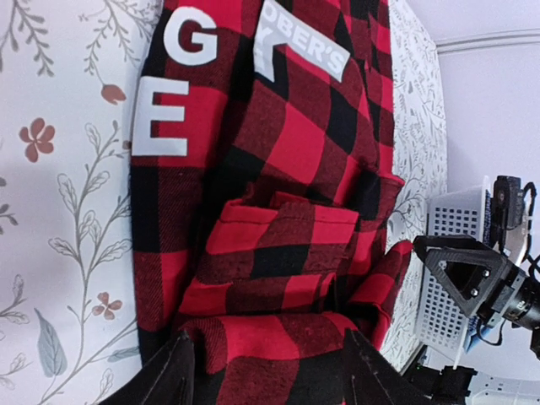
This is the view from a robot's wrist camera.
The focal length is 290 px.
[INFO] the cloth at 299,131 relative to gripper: 2 cm to the right / 5 cm up / 9 cm forward.
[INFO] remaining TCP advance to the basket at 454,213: 29 cm.
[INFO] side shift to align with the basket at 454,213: 30 cm to the right.
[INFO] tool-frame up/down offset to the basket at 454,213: 10 cm down.
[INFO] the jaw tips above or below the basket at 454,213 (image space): Below.
